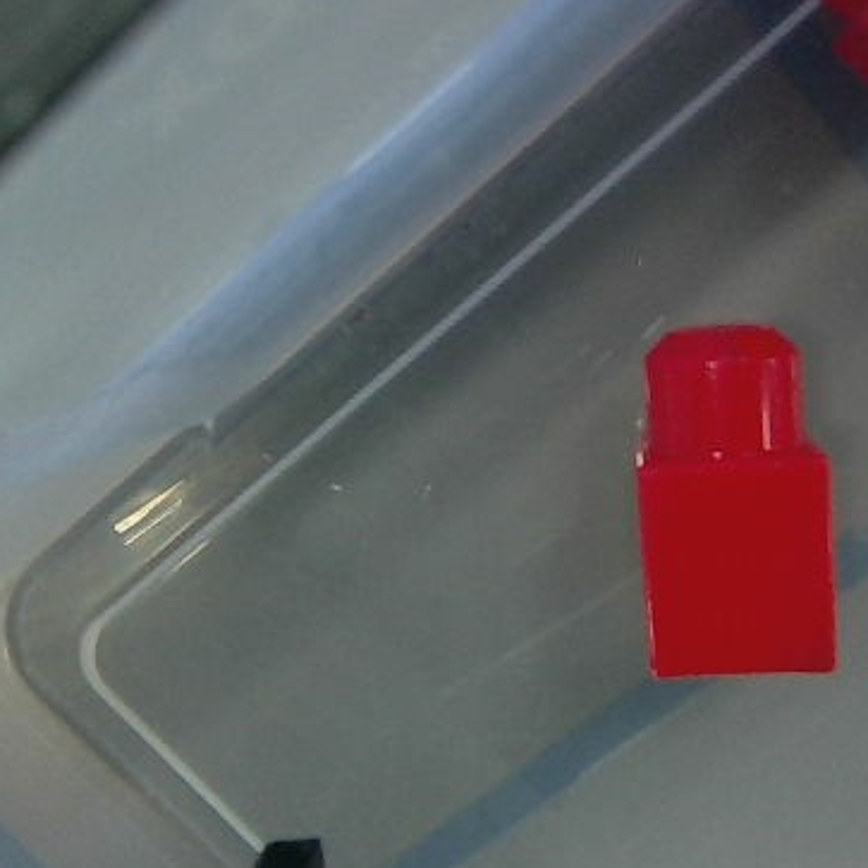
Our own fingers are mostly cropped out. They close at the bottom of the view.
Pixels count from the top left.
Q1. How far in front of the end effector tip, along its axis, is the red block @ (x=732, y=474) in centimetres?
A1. Approx. 2.4 cm

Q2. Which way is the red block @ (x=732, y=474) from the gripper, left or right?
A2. Right

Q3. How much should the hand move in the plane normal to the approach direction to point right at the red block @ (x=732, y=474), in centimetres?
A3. Right: 1.3 cm, then up: 5.3 cm

